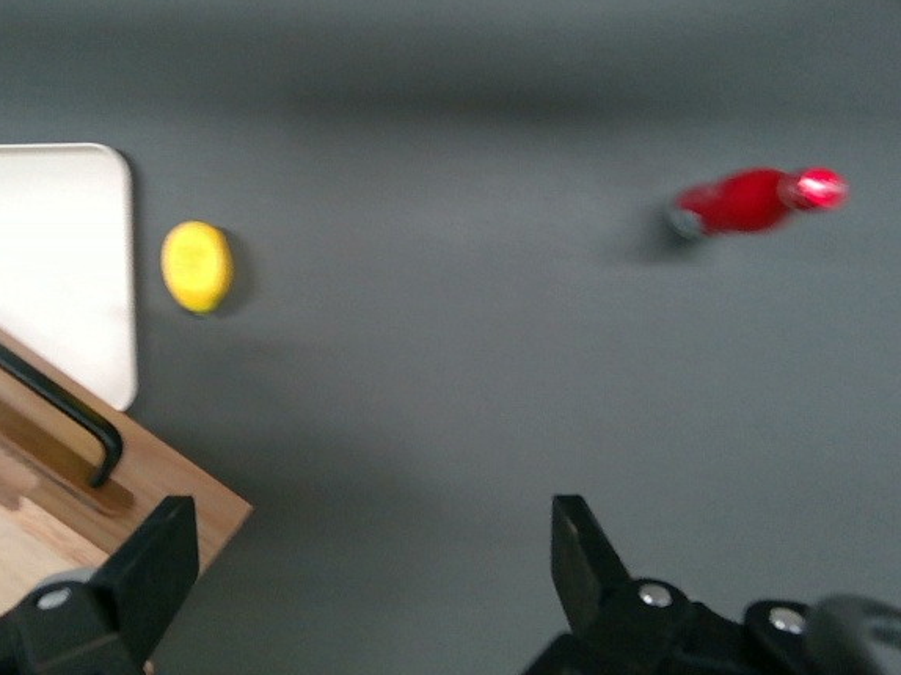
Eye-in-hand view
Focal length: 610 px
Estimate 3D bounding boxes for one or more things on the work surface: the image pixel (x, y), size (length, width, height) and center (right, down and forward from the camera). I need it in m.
1. red bottle: [754, 200], [0.049, 0.048, 0.186], [0.235, -0.112, 0.515] m
2. yellow lemon: [196, 258], [0.084, 0.059, 0.042], [-0.235, -0.066, 0.555] m

